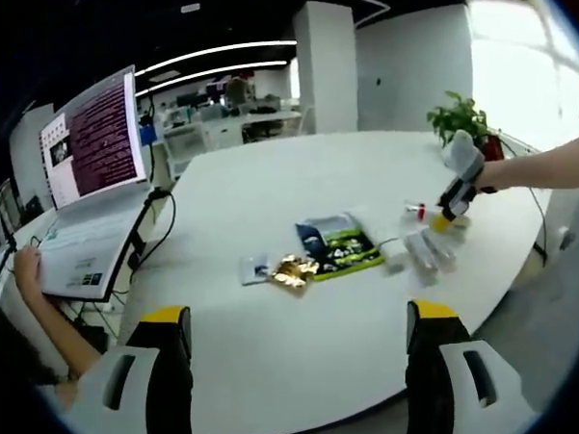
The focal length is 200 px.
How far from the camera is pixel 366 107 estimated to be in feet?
10.71

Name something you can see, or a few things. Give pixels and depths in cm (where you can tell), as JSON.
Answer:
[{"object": "potted plant", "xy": [459, 121], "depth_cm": 64.9}, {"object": "open laptop", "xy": [91, 174]}, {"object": "gold packet", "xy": [289, 270], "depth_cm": 31.5}, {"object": "small white sachet", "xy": [251, 268], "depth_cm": 33.0}]

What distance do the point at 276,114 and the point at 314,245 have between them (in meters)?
2.59

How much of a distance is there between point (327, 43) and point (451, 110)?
2.40m

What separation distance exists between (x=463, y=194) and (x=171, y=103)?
6590 mm

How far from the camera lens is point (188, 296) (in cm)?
28.3

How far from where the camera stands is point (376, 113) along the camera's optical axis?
3.08m

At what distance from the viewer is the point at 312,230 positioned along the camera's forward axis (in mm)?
394

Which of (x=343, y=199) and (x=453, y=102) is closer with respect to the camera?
(x=343, y=199)

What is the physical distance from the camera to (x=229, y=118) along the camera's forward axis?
284.8cm

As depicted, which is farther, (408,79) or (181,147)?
(408,79)

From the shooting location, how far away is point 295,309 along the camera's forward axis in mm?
260

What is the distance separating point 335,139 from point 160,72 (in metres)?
5.99

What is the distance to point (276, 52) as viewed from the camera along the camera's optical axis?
4.44 meters

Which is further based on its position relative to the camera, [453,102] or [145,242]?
[453,102]

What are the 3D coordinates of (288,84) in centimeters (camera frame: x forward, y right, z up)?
(540.8, -7.4, 413.7)

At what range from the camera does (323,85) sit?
95.95 inches

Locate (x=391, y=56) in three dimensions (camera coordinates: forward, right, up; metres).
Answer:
(2.198, 1.608, 2.578)
